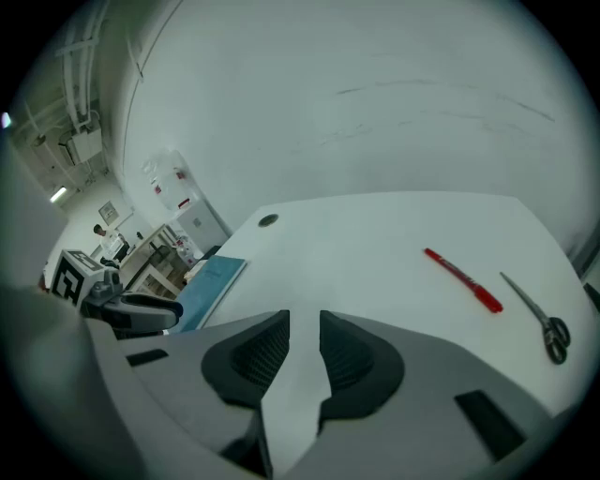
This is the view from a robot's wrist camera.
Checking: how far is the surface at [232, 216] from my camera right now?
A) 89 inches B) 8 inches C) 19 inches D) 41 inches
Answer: D
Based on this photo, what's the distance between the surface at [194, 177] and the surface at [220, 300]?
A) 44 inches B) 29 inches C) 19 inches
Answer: A
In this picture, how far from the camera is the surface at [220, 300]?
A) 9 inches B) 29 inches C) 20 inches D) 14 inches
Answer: A
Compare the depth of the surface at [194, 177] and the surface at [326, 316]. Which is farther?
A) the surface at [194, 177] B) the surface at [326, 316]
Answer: A
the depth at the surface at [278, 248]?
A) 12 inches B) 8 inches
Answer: A
